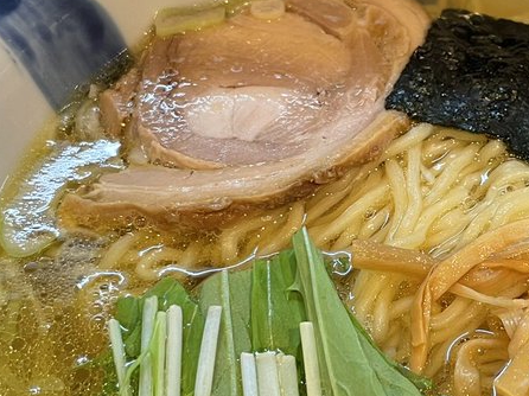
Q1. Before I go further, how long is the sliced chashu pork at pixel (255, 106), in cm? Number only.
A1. 9.0

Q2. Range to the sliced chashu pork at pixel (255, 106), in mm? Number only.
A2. 281

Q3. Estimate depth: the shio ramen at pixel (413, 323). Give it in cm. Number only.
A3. 24.5

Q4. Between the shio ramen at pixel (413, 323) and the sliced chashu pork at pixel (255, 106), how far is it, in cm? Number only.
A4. 6.7

